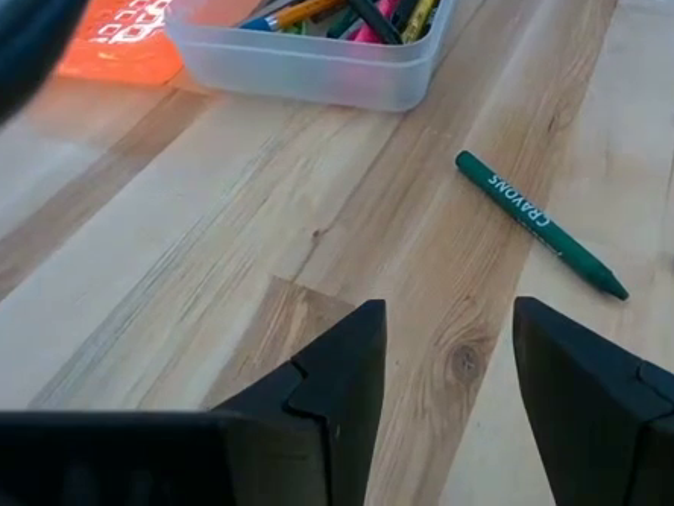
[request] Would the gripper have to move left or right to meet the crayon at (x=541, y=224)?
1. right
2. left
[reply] 1
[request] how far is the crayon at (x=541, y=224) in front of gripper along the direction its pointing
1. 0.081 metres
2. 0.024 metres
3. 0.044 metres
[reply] 1
